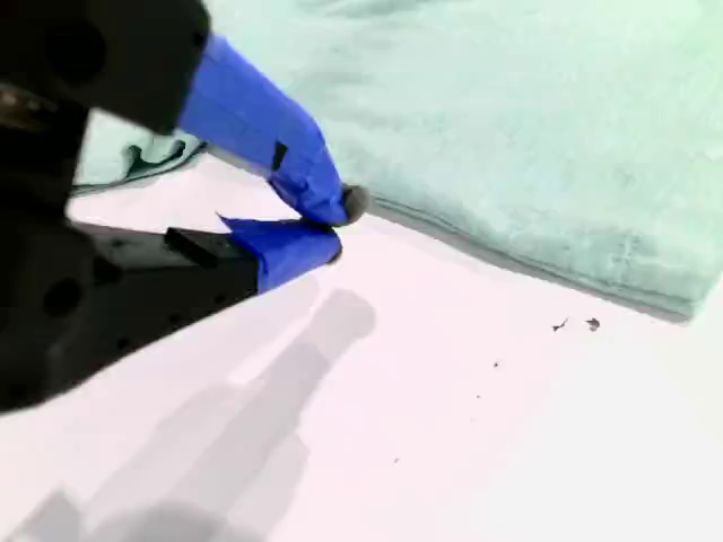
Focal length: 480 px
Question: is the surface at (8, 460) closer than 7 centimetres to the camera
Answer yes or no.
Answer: No

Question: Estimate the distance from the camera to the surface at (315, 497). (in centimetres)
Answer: 12.5 centimetres

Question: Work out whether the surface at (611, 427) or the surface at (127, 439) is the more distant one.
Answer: The surface at (127, 439)

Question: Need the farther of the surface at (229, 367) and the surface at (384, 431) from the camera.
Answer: The surface at (229, 367)

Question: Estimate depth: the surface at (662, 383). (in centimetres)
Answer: 11.7 centimetres

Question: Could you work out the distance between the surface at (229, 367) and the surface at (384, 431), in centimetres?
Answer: 6.3 centimetres

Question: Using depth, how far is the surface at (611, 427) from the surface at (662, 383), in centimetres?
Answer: 1.7 centimetres

